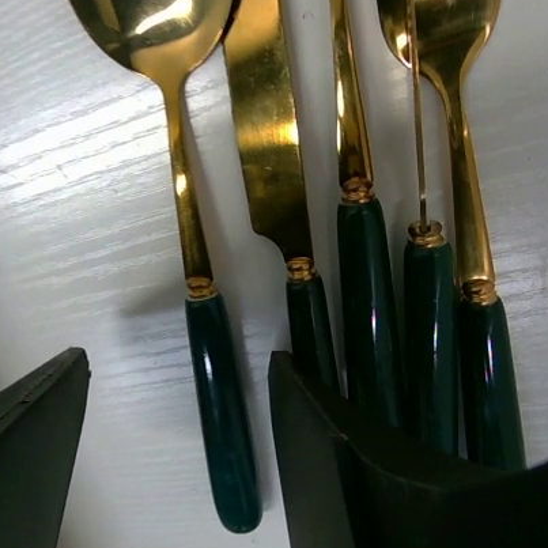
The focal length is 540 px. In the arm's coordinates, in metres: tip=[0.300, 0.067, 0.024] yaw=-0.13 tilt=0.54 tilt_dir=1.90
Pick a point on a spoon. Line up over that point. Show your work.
Spoon: pixel (159, 21)
Going straight down, the gripper lands at: (187, 342)
Error right in the image ≈ -0.004 m
Error up in the image ≈ 0.086 m
Image right, in the arm's axes = (cos(yaw), sin(yaw)) = (cos(-0.13), sin(-0.13)) = (0.992, -0.130)
Image up, in the arm's axes = (-sin(yaw), cos(yaw)) = (0.130, 0.992)
Move = error right × image right + error up × image up = -0.004 × (0.992, -0.130) + 0.086 × (0.130, 0.992) = (0.007, 0.086) m
Target = tip + move = (0.300, 0.067) + (0.007, 0.086) = (0.307, 0.153) m
Length of the move = √(0.007² + 0.086²) = 0.086 m
Lined up already (within 0.02 m)? 0.086 ≥ 0.02, so no
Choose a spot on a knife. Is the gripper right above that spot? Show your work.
Knife: pixel (256, 45)
Going straight down, the gripper lands at: (187, 342)
Error right in the image ≈ 0.018 m
Error up in the image ≈ 0.081 m
Image right, in the arm's axes = (cos(yaw), sin(yaw)) = (cos(-0.13), sin(-0.13)) = (0.992, -0.130)
Image up, in the arm's axes = (-sin(yaw), cos(yaw)) = (0.130, 0.992)
Move = error right × image right + error up × image up = 0.018 × (0.992, -0.130) + 0.081 × (0.130, 0.992) = (0.028, 0.078) m
Target = tip + move = (0.300, 0.067) + (0.028, 0.078) = (0.328, 0.145) m
Length of the move = √(0.028² + 0.078²) = 0.083 m
Lined up (within 0.02 m)? 0.083 ≥ 0.02, so no
